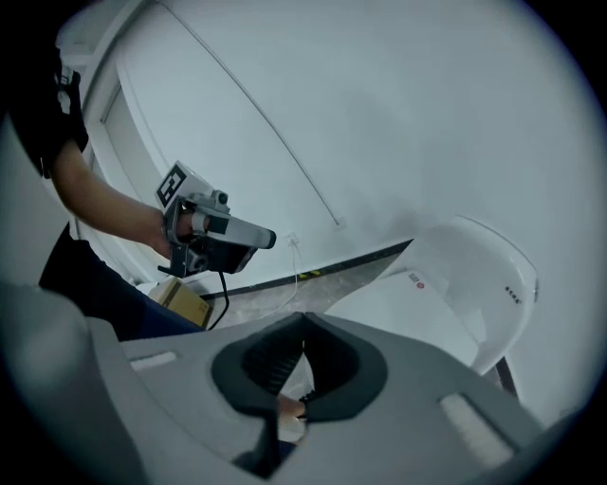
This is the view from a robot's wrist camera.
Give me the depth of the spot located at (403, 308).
That's 33.6 cm.

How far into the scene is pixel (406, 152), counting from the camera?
Around 63.1 cm.

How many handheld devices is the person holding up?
The person is holding up one device.

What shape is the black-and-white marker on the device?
The marker is square.

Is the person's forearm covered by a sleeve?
No, it's bare.

